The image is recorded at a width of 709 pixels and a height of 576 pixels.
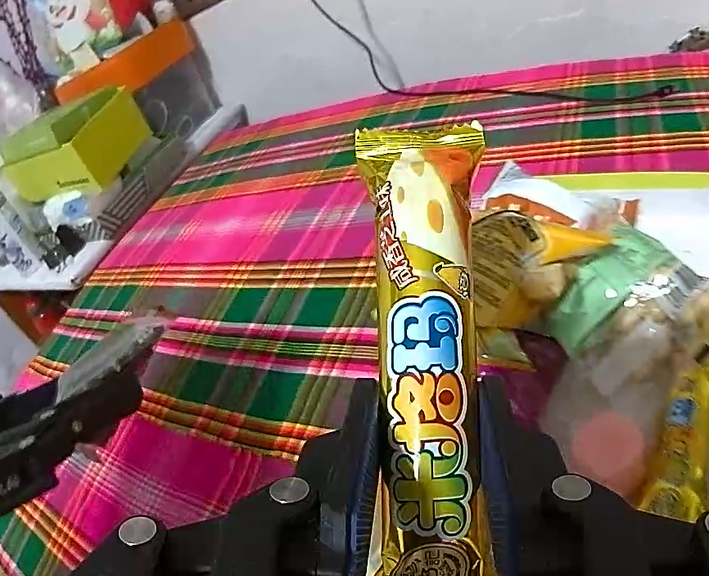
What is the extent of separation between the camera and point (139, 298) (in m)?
0.492

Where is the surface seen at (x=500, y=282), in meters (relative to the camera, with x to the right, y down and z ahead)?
(0.057, -0.002, 0.193)

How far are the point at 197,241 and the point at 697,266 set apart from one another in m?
0.466

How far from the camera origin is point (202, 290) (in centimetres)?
44.7

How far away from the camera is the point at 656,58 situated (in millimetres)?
436

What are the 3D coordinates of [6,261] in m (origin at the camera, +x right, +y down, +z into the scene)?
(-0.767, -0.046, 0.911)

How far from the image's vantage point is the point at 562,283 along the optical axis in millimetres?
205

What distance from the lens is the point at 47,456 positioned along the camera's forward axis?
0.152 meters

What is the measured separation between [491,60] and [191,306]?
565 mm

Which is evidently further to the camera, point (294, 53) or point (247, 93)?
point (247, 93)

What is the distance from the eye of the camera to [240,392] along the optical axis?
13.09 inches

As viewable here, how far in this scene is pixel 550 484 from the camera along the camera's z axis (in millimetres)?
77

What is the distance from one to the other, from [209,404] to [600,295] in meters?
0.260

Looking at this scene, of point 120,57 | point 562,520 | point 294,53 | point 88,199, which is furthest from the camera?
point 294,53

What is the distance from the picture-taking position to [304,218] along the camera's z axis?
46.3 centimetres

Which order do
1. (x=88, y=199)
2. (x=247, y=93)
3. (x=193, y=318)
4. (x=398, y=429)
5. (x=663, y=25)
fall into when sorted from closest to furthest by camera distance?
(x=398, y=429) → (x=193, y=318) → (x=663, y=25) → (x=88, y=199) → (x=247, y=93)

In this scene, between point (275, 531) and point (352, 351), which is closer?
point (275, 531)

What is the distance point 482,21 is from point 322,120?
0.287 meters

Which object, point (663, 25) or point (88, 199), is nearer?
point (663, 25)

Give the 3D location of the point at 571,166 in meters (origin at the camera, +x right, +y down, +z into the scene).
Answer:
(0.169, -0.096, 0.362)

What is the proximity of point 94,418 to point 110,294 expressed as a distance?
1.250 ft

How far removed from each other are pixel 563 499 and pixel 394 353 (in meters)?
0.050

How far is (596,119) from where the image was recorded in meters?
0.396
